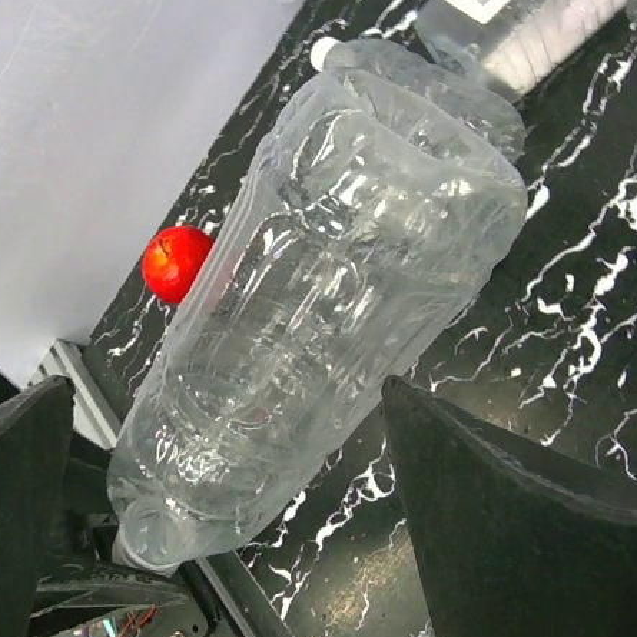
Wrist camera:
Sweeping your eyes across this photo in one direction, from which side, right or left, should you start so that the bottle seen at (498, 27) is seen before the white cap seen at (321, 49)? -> right
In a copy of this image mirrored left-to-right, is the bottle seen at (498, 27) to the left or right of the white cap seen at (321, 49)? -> left
